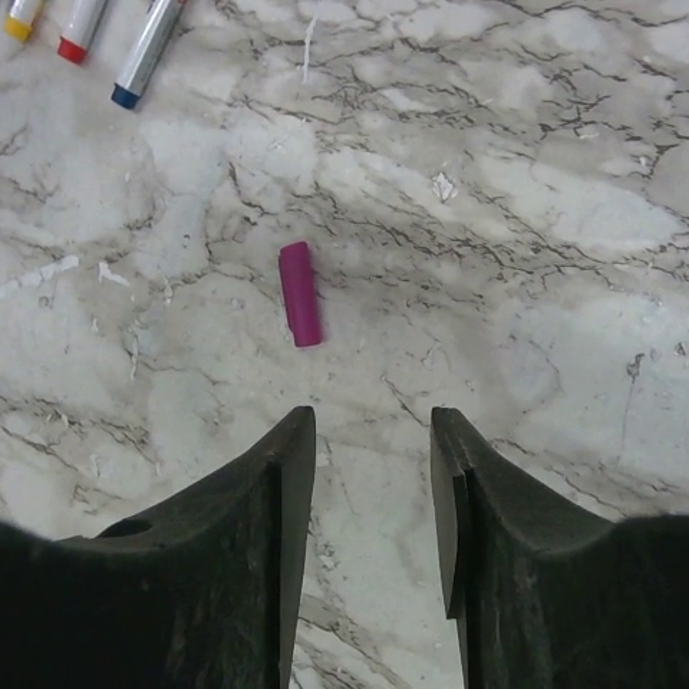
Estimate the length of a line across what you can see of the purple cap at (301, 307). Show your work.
True size ≈ 4.1 cm
Endpoints: (292, 244), (307, 346)
Size in the image = √((307 - 292)² + (346 - 244)²) = 103 px
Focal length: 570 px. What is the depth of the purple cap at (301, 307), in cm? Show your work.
Depth = focal length · true size / size in the image = 570 · 4.1 / 103 = 22.7 cm
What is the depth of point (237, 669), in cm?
7.6
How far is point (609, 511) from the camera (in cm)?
21.7
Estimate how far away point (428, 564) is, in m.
0.24
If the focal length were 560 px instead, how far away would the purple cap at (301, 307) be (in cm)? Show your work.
Depth = focal length · true size / size in the image = 560 · 4.1 / 103 = 22.3 cm
